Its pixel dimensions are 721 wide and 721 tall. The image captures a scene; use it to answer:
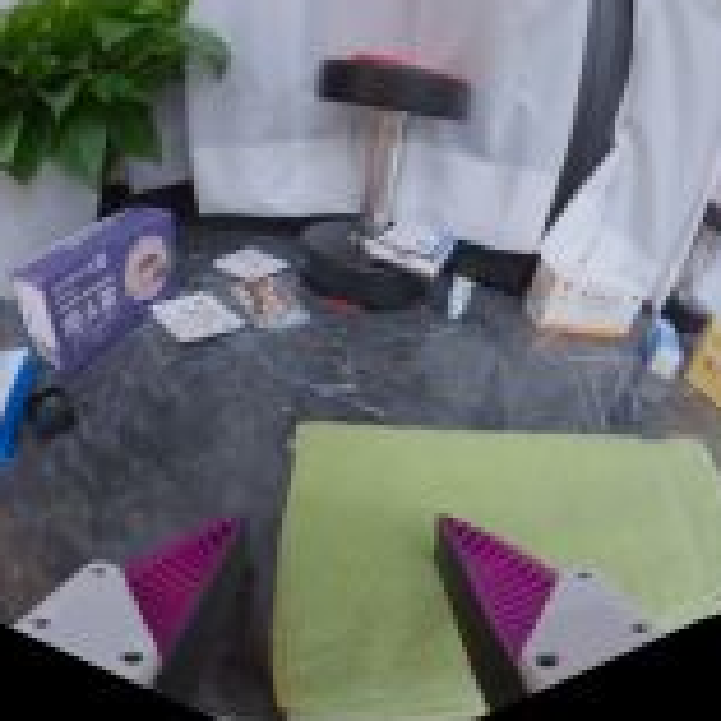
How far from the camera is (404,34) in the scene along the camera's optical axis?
347mm

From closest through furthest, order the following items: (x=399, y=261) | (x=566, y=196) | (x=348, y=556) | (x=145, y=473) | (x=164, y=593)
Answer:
(x=164, y=593) → (x=348, y=556) → (x=145, y=473) → (x=399, y=261) → (x=566, y=196)

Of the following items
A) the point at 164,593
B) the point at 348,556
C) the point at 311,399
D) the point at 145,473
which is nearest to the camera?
the point at 164,593

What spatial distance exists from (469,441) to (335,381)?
0.123 metres

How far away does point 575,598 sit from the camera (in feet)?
0.273

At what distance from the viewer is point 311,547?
0.651 ft

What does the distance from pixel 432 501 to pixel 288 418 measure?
0.406 ft

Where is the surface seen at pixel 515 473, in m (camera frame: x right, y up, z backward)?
(0.107, -0.077, -0.257)

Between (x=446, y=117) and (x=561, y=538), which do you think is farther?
(x=446, y=117)

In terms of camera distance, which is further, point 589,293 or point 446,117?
point 589,293

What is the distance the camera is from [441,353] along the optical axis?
0.394 m

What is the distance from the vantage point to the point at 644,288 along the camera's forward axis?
48.0 centimetres

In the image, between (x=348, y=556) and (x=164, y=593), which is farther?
(x=348, y=556)

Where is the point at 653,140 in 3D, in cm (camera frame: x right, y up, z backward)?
(39.1, 29.1, -35.8)

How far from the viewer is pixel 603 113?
0.370 m

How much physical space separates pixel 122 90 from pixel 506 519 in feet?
1.596

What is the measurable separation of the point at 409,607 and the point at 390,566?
2.6cm

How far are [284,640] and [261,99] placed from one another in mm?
510

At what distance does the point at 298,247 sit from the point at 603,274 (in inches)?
16.60

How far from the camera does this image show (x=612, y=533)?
21.8 centimetres

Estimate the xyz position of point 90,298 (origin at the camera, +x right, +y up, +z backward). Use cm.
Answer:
(-23.2, 5.5, -28.9)

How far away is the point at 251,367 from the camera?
336 millimetres

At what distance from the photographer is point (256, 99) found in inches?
15.49
